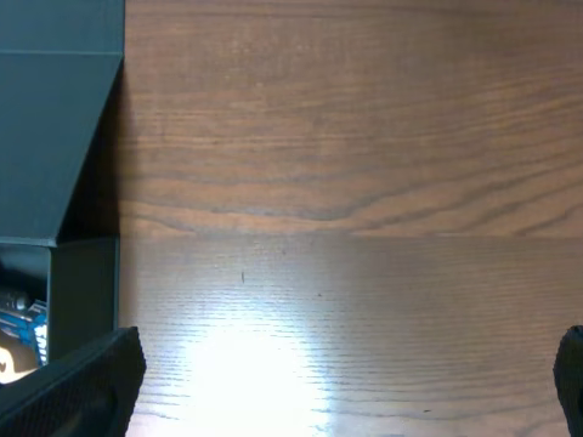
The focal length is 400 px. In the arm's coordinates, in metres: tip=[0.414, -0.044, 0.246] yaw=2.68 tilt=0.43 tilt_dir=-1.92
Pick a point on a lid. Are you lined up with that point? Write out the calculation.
Lid: at (33, 52)
Going straight down, the gripper lands at: (343, 254)
Gap right in the picture ≈ -0.289 m
Gap up in the picture ≈ 0.184 m
Picture right, in the arm's axes = (cos(yaw), sin(yaw)) = (cos(2.68), sin(2.68)) = (-0.895, 0.445)
Picture up, in the arm's axes = (-sin(yaw), cos(yaw)) = (-0.445, -0.895)
Move = gap right × picture right + gap up × picture up = -0.289 × (-0.895, 0.445) + 0.184 × (-0.445, -0.895) = (0.177, -0.293) m
New position = tip + move = (0.414, -0.044) + (0.177, -0.293) = (0.591, -0.337) m
Distance to move = √(0.177² + (-0.293)²) = 0.342 m
Lined up (within 0.02 m)? 0.342 ≥ 0.02, so no
